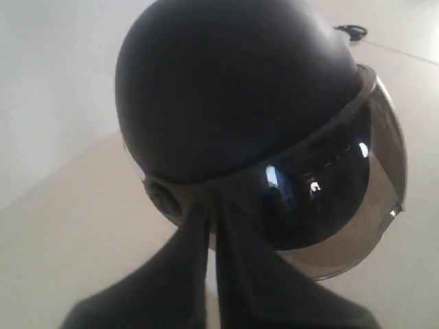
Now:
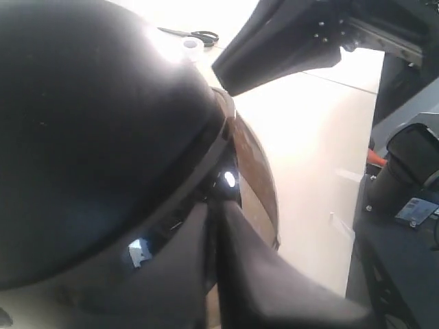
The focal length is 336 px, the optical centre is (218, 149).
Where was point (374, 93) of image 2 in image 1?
out of view
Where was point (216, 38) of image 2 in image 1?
[364, 32]
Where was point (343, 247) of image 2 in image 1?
out of view
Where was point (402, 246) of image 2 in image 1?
out of view
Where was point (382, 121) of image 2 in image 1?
out of view
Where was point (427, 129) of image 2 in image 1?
out of view
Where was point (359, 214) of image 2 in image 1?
out of view
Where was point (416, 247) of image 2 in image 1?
out of view
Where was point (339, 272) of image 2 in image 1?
out of view
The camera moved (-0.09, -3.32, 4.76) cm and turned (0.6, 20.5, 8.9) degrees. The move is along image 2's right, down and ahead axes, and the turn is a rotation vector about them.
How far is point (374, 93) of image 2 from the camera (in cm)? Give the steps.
Same point in image 1: out of view, so can't triangulate
Estimated depth ~ 84.4 cm
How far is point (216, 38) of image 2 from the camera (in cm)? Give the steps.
Same point in image 1: (364, 32)
Lens distortion: small
With the camera's turn undone = (364, 32) rotated by (-0.6, -20.5, -8.9) degrees = (218, 34)
Shift in y = 34 - 38 = -4 px, too small to triangulate
Estimated depth ~ 95.1 cm
